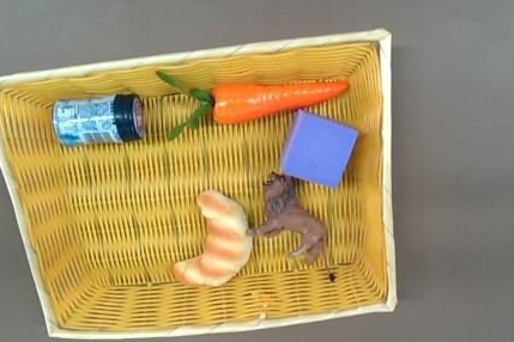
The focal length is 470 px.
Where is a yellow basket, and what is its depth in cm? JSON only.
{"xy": [32, 251], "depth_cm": 48.1}
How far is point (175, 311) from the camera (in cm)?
52.7
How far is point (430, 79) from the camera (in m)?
0.499
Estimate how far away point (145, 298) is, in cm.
54.4
